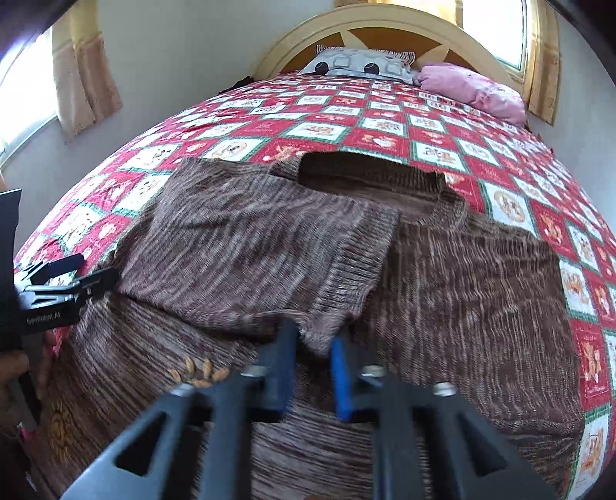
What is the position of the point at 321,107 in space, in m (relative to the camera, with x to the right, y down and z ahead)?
(0.027, -0.371, 0.464)

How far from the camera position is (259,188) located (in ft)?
0.67

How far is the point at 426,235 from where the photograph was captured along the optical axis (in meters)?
0.16

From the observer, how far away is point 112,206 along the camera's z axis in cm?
25.0

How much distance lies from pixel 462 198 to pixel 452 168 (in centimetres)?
10.5

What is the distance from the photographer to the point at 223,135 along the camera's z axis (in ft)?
1.10

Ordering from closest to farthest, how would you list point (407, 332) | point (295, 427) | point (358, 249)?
point (295, 427), point (407, 332), point (358, 249)

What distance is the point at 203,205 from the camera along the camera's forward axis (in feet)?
0.61

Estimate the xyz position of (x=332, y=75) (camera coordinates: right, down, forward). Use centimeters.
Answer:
(11.9, -99.6, 93.9)

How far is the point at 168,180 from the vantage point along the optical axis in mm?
231

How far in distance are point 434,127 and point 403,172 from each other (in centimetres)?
31.1

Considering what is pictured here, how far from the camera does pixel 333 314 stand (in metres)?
0.12

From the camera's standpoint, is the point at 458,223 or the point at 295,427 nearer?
the point at 295,427

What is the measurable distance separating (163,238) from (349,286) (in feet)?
0.51

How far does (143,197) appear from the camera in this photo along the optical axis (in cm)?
24.8

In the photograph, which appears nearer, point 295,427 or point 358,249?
point 295,427

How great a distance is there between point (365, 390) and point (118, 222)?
0.32 meters

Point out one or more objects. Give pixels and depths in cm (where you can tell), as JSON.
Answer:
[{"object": "headboard", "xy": [385, 23]}, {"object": "brown knitted sweater", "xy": [462, 292], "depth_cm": 13.1}]
